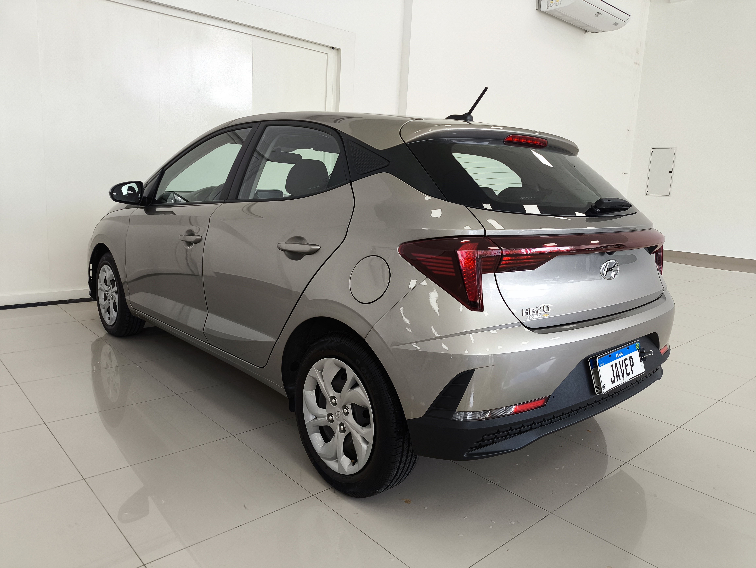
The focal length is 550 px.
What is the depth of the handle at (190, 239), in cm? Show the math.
Opposite edges: (178, 238), (201, 240)
Real size ≈ 11.7 cm
Apparent size = √((201 - 178)² + (240 - 238)²) = 23 px
Distance from the camera = focal length × real size / apparent size = 550 × 11.7 / 23 = 279.8 cm
